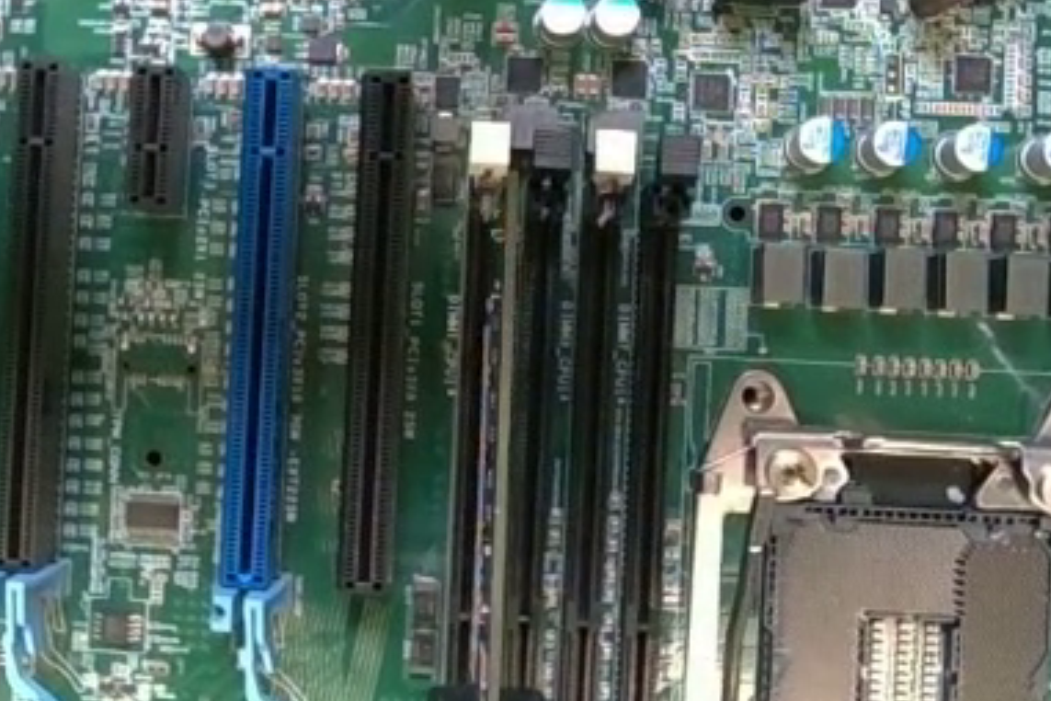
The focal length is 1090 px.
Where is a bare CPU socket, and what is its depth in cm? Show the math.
Position in the image: (914, 658)
Edges: (763, 670), (1047, 682)
Size in pixels = sqrt((1047 - 763)^2 + (682 - 670)^2) = 284 px
True size ≈ 4.9 cm
Depth = focal length * true size / size in pixels = 1090 * 4.9 / 284 = 18.8 cm
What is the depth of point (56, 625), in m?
0.199
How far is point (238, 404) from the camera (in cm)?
19.0
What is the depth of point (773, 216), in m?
0.194
